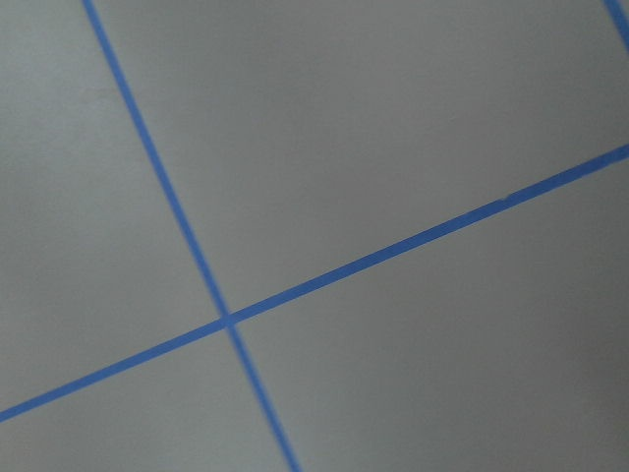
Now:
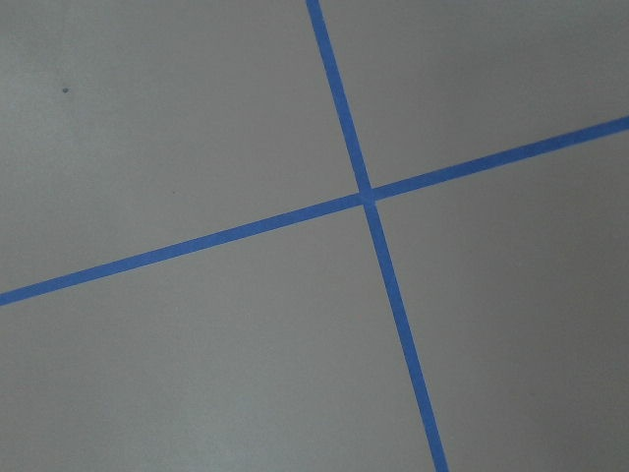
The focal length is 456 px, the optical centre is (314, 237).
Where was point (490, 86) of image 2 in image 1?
[307, 217]
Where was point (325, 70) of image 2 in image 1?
[174, 221]
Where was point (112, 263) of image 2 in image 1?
[38, 396]
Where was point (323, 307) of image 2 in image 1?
[203, 418]
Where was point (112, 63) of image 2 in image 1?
[15, 236]
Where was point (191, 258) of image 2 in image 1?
[95, 387]
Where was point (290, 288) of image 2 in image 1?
[174, 405]
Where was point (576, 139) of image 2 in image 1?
[387, 253]
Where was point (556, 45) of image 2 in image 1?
[357, 175]
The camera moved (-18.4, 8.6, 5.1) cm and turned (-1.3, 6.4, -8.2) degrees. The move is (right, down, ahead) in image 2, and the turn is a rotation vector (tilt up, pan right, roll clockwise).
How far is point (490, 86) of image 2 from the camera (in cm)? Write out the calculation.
In image 1: (307, 217)
Lens distortion: small
Without the rotation = (307, 217) rotated by (1.3, -6.4, 8.2) degrees = (260, 202)
Shift in x = 260 - 490 = -230 px
Pixels from centre = 260 - 314 = -54 px
Depth = (focal length · move right - pixels from centre · move ahead) / shift = (456 · (-18.4) - (-54) · 5.1) / (-230) = (-8390.4 - (-275.4)) / (-230) = -8115 / (-230) = 35.3 cm
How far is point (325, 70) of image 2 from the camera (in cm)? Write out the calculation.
In image 1: (174, 221)
Lens distortion: small
Without the rotation = (174, 221) rotated by (1.3, -6.4, 8.2) degrees = (121, 185)
Shift in x = 121 - 325 = -204 px
Pixels from centre = 121 - 314 = -193 px
Depth = (focal length · move right - pixels from centre · move ahead) / shift = (456 · (-18.4) - (-193) · 5.1) / (-204) = (-8390.4 - (-984.3)) / (-204) = -7406.1 / (-204) = 36.3 cm
